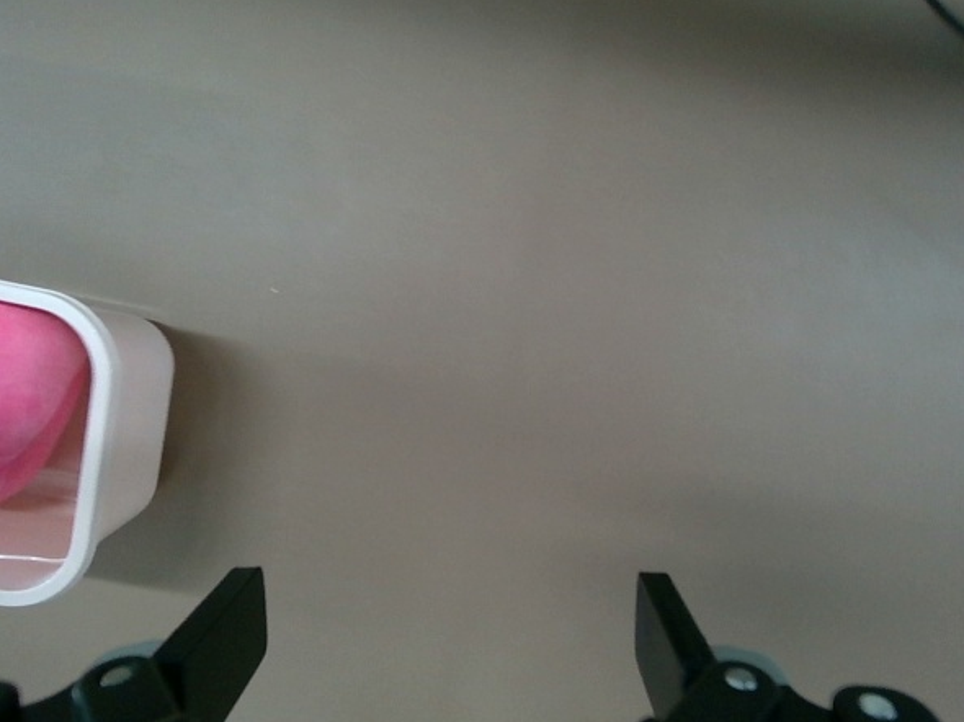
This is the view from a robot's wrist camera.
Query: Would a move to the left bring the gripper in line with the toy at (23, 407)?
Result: Yes.
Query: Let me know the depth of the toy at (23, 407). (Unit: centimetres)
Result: Roughly 45.5 cm.
